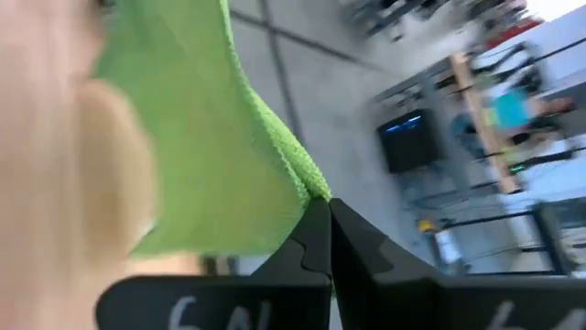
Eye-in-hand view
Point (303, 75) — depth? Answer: 241.9 centimetres.
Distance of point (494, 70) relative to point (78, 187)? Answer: 368.8 centimetres.
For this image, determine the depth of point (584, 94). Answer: 278.9 centimetres.
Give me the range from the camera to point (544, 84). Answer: 297.8 centimetres.
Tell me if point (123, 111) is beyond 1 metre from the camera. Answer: No.
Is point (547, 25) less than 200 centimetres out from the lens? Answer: No.
